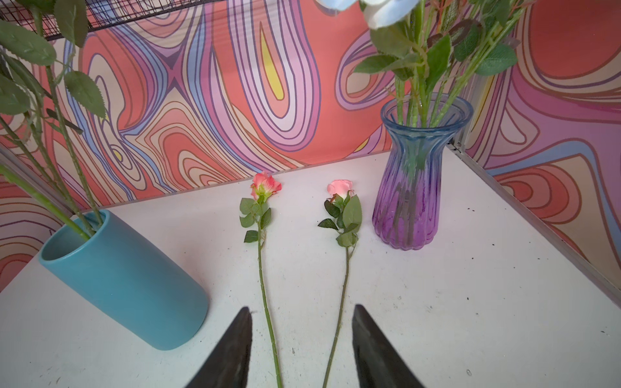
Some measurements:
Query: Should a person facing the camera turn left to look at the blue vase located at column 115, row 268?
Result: no
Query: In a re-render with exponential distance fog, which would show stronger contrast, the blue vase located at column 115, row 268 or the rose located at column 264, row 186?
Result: the blue vase
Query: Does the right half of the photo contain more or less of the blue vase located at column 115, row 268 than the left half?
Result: less
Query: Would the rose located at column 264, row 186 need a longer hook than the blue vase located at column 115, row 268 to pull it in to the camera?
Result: yes
